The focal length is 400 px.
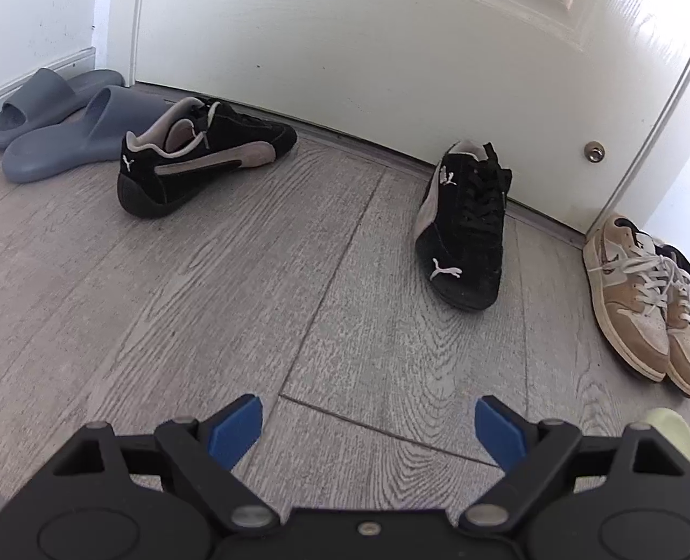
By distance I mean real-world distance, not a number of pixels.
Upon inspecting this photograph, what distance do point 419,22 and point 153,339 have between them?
1.514ft

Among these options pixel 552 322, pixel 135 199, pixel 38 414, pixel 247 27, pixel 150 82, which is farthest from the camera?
pixel 150 82

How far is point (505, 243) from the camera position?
481 mm

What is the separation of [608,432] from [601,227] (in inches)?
12.46

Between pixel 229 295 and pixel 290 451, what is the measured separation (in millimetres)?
138

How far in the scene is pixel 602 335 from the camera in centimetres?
40.0

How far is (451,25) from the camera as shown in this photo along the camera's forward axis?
41.5 cm

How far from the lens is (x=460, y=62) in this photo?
442 millimetres

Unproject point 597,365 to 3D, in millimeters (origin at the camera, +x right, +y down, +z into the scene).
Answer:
(272, 90, 363)

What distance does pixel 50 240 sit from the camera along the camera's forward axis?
30.8 centimetres

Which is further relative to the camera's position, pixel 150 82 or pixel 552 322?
pixel 150 82

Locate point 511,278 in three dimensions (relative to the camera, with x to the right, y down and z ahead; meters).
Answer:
(0.188, -0.003, 0.429)

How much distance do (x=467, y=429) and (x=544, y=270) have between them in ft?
0.901

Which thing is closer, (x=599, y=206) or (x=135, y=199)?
(x=135, y=199)

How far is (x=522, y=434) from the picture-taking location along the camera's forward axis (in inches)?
3.68

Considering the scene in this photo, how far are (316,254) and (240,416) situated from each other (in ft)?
0.889

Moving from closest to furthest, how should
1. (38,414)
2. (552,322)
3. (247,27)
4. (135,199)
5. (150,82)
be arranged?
(38,414) < (135,199) < (552,322) < (247,27) < (150,82)

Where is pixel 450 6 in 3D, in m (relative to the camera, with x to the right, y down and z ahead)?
(0.122, -0.342, 0.398)

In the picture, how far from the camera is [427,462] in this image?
9.92 inches

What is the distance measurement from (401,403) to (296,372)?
81 millimetres

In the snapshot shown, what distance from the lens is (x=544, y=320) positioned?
391 millimetres

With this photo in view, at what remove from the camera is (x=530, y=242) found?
19.67 inches
